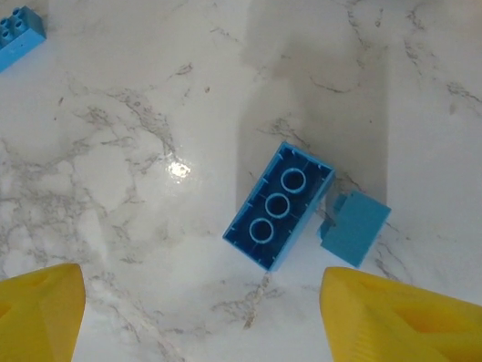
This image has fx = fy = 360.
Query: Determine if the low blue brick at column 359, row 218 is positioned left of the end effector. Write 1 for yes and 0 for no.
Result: 0
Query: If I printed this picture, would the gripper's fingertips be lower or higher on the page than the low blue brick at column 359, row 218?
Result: Lower
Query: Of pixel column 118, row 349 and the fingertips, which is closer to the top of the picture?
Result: The fingertips
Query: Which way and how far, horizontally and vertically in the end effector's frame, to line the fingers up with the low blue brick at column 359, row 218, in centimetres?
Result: 7.3 centimetres right / 2.8 centimetres down
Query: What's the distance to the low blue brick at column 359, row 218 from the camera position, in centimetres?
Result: Roughly 16.6 centimetres
